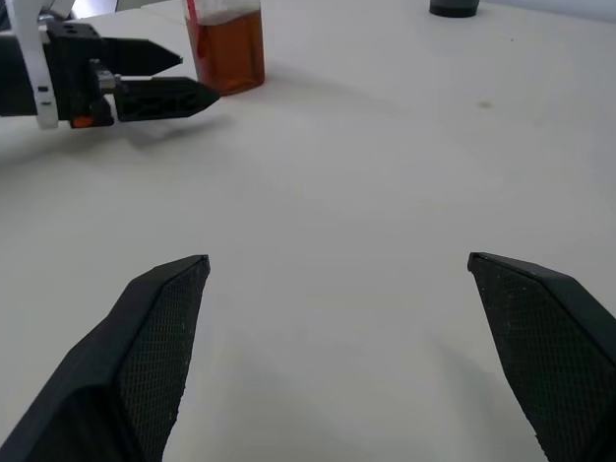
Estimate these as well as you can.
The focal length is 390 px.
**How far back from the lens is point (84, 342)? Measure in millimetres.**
61 mm

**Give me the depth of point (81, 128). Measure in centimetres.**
29.3 cm

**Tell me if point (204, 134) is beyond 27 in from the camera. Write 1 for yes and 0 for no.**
0

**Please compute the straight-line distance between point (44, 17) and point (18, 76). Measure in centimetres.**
4.9 cm

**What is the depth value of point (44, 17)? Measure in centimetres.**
25.0 cm

